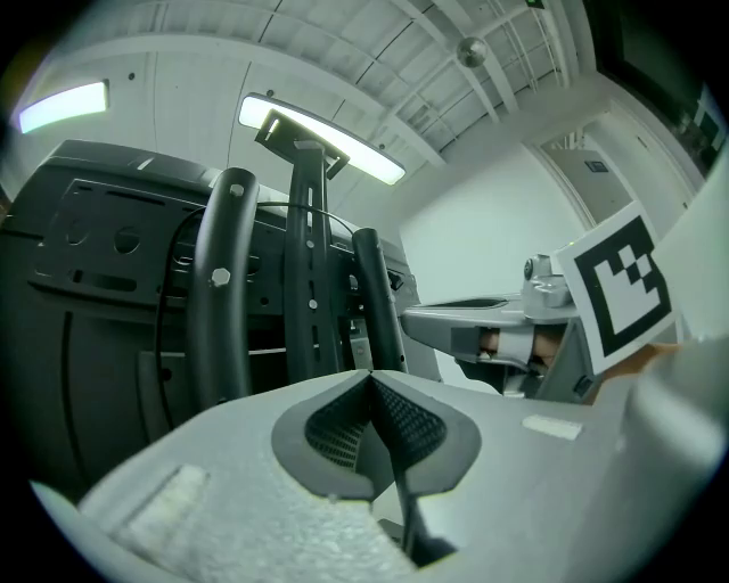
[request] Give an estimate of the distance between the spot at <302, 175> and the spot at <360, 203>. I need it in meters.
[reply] 1.871 meters
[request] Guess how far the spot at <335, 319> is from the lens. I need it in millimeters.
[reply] 228 millimeters
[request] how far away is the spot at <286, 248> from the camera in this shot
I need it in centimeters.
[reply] 20.6 centimeters
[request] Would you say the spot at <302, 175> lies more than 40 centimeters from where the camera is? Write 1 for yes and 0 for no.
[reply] 0
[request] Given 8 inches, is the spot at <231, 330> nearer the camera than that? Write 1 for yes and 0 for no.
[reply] 1
